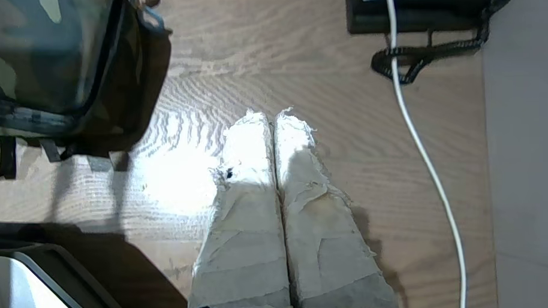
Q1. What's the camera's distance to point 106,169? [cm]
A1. 61.0 centimetres.

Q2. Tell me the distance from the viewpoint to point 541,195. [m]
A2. 0.545 metres.

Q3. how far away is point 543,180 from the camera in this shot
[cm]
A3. 54.2 centimetres.

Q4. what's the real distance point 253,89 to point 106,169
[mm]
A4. 275 millimetres.

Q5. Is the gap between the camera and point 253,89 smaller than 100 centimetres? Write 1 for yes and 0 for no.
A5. 1

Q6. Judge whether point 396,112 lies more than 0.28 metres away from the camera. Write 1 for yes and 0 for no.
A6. 1

